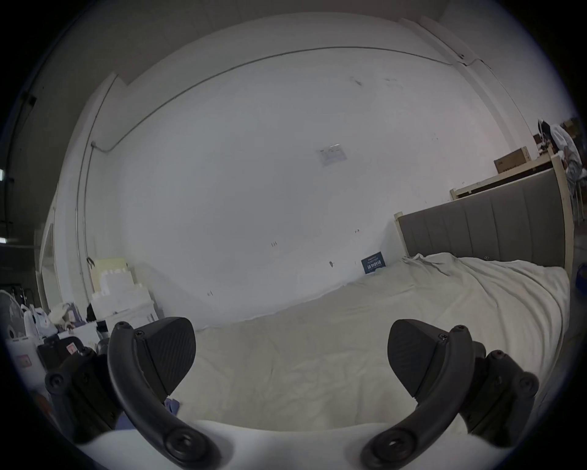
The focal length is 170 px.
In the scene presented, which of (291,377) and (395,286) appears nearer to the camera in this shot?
(291,377)

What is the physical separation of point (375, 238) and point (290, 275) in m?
0.693

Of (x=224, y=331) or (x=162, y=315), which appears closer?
(x=224, y=331)

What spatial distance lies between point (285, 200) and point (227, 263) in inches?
25.16

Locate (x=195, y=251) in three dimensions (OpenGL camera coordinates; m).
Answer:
(-0.792, -0.136, -1.256)

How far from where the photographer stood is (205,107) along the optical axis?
134.9 cm

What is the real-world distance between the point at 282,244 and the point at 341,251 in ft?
1.426

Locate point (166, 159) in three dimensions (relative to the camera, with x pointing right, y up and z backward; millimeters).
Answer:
(-1268, 750, -1322)

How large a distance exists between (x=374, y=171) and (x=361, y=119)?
1.809 feet

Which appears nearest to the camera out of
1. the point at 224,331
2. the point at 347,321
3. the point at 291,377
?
the point at 291,377

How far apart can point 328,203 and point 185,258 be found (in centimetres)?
122.5

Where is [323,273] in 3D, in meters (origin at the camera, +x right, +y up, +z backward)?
(0.217, -0.272, -1.217)

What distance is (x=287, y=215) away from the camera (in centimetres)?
125.1

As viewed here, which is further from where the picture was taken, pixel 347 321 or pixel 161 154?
pixel 161 154

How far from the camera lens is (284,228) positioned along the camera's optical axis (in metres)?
1.246

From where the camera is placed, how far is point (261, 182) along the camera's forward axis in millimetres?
1273

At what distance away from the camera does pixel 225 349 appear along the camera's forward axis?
703mm

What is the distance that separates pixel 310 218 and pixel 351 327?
0.822m

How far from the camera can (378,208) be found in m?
1.236

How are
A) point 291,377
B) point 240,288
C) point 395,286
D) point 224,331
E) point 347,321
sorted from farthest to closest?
1. point 240,288
2. point 224,331
3. point 395,286
4. point 347,321
5. point 291,377

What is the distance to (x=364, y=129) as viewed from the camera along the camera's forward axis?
50.45 inches

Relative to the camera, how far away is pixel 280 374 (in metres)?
0.441

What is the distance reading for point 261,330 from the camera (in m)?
0.845
